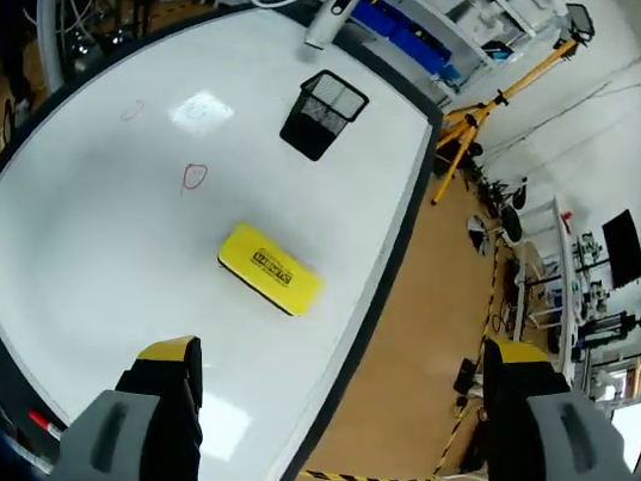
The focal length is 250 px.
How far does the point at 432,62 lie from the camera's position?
1.262 meters

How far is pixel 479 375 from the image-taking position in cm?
135.2

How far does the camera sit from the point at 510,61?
95.0 cm

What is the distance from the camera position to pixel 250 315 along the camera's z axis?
0.254 metres

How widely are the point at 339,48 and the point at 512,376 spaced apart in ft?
2.329

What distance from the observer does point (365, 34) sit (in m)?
1.503

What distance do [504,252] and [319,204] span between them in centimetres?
248.2

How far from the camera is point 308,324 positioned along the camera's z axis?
0.278 m

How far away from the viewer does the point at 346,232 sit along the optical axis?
339mm

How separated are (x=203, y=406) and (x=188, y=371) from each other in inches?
7.84

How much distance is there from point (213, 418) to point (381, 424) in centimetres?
120.4

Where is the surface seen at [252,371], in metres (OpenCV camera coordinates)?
(-0.074, 0.138, 0.234)

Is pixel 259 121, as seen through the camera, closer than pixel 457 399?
Yes

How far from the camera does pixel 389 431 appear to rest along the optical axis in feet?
3.368

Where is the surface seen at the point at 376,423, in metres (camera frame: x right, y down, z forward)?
(0.262, 0.941, 1.018)

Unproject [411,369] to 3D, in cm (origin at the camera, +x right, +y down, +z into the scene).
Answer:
(48.6, 72.1, 119.8)

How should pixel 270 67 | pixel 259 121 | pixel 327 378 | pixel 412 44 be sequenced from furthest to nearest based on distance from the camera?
pixel 412 44 → pixel 270 67 → pixel 259 121 → pixel 327 378

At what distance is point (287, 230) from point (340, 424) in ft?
3.622

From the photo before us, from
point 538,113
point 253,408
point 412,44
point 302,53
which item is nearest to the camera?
point 253,408

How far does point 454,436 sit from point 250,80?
6.907ft

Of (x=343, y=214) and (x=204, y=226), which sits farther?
(x=343, y=214)

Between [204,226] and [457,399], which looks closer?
[204,226]

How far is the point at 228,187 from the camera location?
11.31 inches
